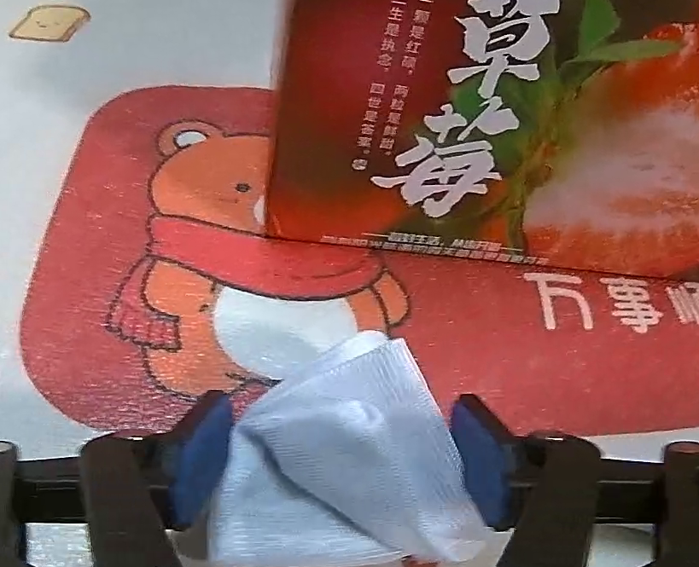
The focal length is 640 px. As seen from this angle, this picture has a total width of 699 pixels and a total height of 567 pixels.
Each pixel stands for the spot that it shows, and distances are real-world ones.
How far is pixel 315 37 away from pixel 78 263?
0.354 feet

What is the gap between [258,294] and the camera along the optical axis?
207mm

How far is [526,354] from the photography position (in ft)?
0.691

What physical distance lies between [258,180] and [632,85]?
0.143 m

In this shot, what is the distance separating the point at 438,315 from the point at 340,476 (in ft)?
0.299

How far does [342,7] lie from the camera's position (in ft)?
0.515

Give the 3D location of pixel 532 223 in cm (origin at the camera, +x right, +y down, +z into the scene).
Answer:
(6.5, -2.1, 22.0)

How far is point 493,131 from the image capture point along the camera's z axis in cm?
18.9

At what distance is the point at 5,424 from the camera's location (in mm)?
157

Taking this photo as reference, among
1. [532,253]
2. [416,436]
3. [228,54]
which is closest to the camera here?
[416,436]

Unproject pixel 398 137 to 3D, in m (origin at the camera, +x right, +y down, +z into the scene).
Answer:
(0.015, -0.044, 0.190)

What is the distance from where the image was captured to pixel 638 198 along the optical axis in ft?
0.691

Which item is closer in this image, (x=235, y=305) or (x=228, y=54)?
(x=235, y=305)

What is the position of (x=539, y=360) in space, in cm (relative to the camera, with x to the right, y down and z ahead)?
(6.5, 2.6, 20.9)

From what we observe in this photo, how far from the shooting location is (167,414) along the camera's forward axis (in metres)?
0.172

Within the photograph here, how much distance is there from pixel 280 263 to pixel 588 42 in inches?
4.86

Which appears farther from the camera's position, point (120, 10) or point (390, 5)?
point (120, 10)

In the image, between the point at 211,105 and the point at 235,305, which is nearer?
the point at 235,305

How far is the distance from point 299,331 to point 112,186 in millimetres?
94

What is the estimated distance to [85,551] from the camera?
138 mm

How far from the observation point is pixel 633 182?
205 mm

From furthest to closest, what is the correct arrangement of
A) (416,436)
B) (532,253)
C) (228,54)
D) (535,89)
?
(228,54) → (532,253) → (535,89) → (416,436)

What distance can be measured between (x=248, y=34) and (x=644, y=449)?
0.907ft
